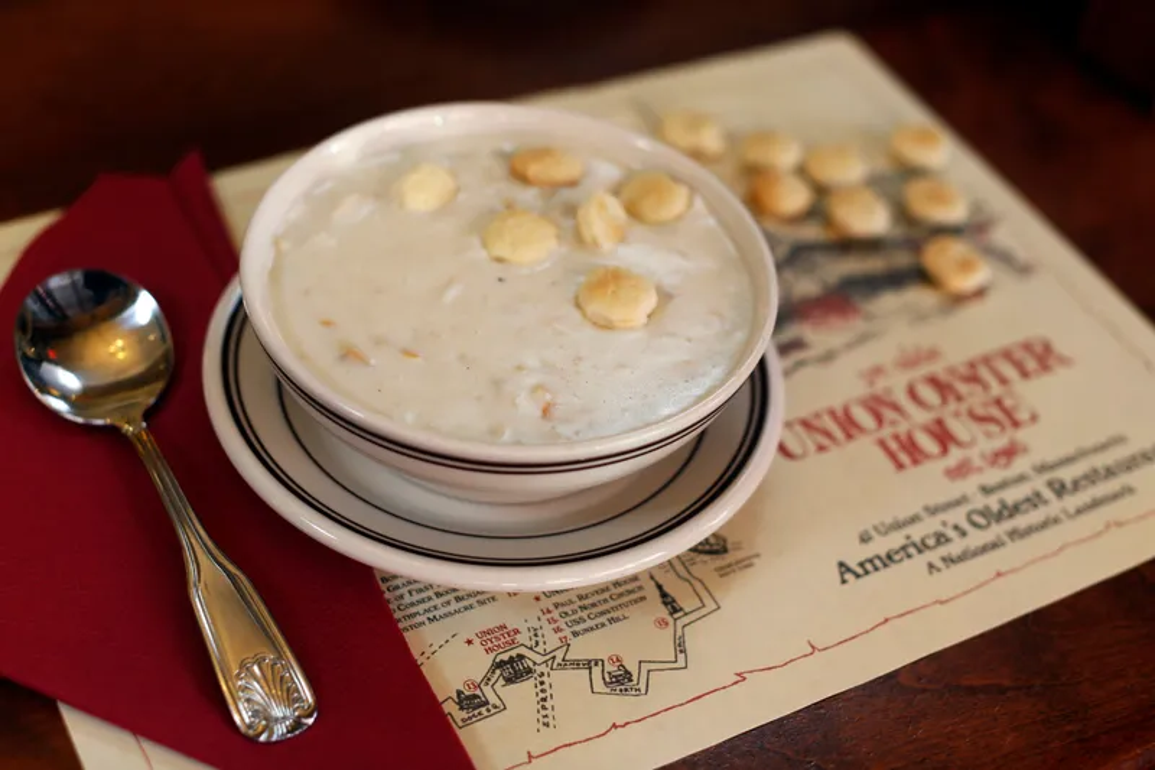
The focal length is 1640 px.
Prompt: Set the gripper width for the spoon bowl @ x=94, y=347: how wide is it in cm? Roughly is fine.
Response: The spoon bowl @ x=94, y=347: about 4 centimetres.

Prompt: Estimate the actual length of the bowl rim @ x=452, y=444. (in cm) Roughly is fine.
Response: 13 centimetres or so.

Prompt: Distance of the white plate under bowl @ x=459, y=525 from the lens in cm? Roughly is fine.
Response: Depth: 40 centimetres.

